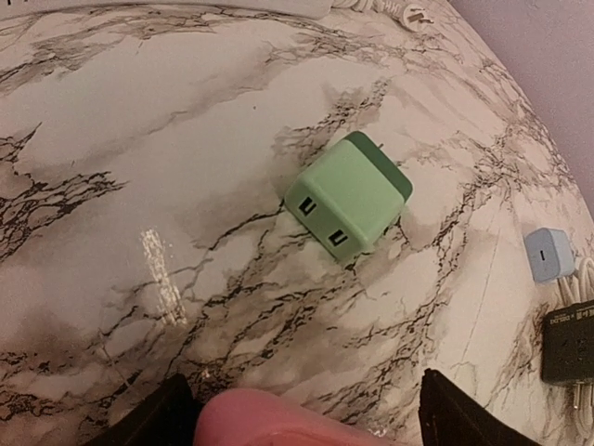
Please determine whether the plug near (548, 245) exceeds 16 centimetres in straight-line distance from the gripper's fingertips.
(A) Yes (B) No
(A)
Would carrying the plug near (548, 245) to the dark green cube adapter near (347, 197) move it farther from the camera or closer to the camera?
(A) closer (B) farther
(A)
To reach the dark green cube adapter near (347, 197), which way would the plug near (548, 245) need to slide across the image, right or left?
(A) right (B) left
(B)
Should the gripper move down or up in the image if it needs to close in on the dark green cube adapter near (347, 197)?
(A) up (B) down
(A)
